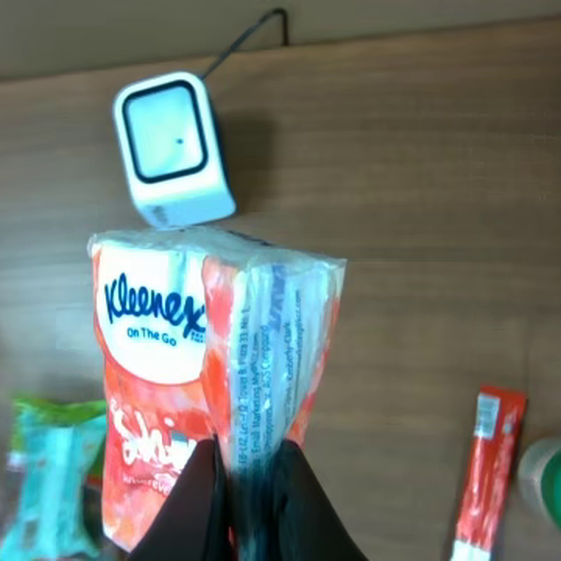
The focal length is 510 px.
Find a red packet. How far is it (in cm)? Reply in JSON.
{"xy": [499, 402], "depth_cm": 40.9}
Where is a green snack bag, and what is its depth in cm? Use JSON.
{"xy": [59, 430], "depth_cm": 45.0}
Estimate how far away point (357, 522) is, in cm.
41.9
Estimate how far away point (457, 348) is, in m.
0.431
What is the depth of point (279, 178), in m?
0.500
